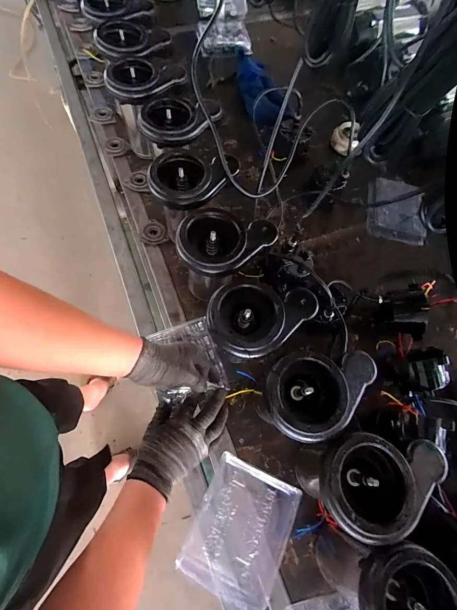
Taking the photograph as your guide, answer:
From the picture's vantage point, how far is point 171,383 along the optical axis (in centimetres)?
45.0

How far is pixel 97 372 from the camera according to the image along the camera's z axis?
0.404 m

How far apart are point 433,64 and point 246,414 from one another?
551 millimetres

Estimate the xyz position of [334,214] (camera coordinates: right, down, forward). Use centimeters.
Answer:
(27.4, -23.2, 77.1)

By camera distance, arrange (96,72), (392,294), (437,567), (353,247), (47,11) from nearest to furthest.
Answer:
(437,567) < (392,294) < (353,247) < (96,72) < (47,11)

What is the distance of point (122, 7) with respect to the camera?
29.43 inches

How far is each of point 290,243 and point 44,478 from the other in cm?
54.3

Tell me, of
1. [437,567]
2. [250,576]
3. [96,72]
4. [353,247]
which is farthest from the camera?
[96,72]

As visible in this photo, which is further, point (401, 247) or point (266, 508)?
point (401, 247)

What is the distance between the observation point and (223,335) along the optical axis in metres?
0.438

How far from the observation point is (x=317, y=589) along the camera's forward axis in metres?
0.468

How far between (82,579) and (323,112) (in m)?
1.227

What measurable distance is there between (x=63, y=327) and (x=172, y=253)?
390mm

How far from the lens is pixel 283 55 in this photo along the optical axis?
109.4 cm

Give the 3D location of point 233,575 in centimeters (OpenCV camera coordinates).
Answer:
(0.9, 42.4, 46.8)

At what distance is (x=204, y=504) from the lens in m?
0.482

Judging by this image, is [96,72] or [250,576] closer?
[250,576]

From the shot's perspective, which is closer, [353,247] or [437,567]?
[437,567]

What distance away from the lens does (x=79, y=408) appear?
101.5 cm

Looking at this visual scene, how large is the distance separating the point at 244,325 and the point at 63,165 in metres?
2.046

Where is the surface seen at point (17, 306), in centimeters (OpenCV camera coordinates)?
(-20.5, 0.1, 29.1)

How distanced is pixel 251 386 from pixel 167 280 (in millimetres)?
292

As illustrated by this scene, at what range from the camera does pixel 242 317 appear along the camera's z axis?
1.517 ft
